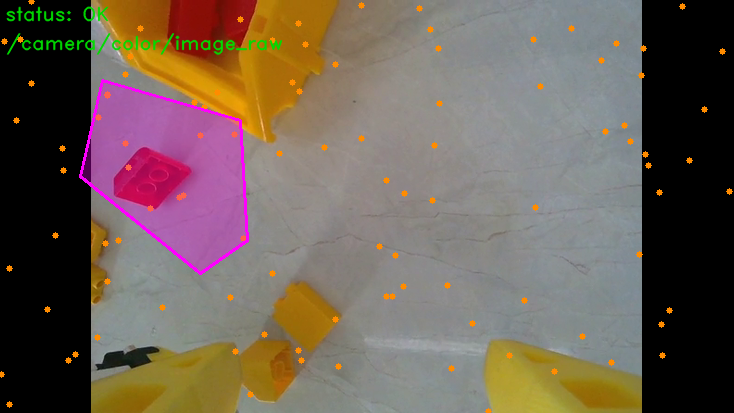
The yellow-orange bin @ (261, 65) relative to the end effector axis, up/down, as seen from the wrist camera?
6 centimeters up
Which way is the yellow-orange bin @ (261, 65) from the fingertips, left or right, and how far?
5 centimeters to the left
